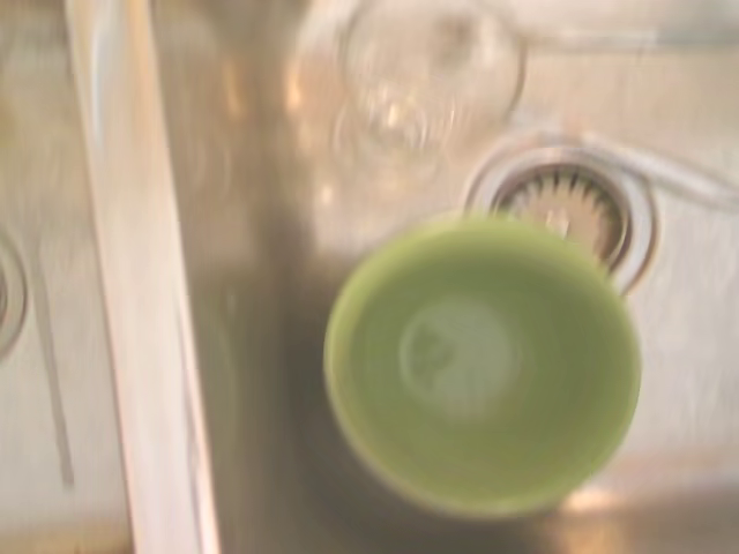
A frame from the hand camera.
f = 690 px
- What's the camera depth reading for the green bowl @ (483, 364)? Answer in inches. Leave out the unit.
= 15.2
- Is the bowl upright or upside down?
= Upright
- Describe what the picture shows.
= A green bowl sits in a metal sink beside a drain, with a clear round glass item nearby and part of a second basin to the left.
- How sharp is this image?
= Blurry, with soft edges
